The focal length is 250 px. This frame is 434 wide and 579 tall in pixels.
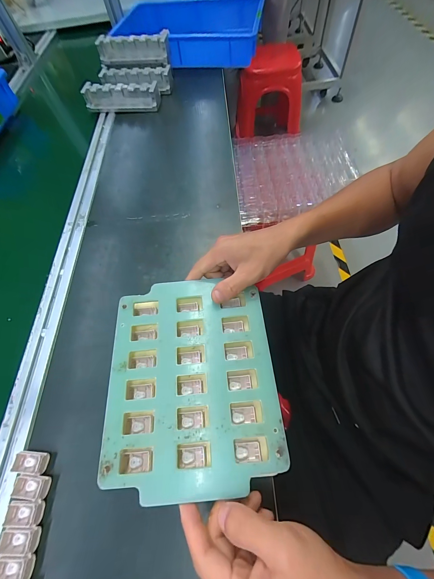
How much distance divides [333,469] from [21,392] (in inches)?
17.20

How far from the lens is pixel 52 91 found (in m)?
0.962

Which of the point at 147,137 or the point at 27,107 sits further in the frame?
the point at 27,107

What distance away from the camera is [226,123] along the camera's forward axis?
1.930ft

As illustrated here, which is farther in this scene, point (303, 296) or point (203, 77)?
point (203, 77)

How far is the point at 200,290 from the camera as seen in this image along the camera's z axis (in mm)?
321

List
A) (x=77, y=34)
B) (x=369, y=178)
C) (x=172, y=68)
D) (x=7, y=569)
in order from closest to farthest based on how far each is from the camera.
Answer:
(x=7, y=569), (x=369, y=178), (x=172, y=68), (x=77, y=34)

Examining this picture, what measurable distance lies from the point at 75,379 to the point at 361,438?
1.301ft

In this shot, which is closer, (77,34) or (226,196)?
(226,196)

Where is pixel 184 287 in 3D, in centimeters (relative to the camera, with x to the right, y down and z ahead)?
(-4.2, -0.2, 32.6)

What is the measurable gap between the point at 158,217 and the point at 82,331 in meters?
0.242

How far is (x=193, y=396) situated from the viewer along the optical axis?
26.2 cm

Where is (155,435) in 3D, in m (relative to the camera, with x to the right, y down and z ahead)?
(-0.061, 0.144, 0.245)

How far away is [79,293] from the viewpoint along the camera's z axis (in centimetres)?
40.7

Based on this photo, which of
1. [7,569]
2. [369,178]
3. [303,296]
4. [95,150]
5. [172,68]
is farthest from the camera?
[172,68]

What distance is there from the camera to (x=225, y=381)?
0.268 metres

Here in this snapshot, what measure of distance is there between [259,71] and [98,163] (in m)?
1.158

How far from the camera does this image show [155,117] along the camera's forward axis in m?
0.658

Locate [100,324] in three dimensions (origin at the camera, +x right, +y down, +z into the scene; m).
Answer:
(-0.179, 0.053, 0.381)

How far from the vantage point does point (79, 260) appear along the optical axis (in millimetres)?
438

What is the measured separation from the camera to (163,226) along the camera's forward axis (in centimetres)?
46.4

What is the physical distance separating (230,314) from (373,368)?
18.2 cm

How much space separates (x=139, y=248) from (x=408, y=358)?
0.409 metres
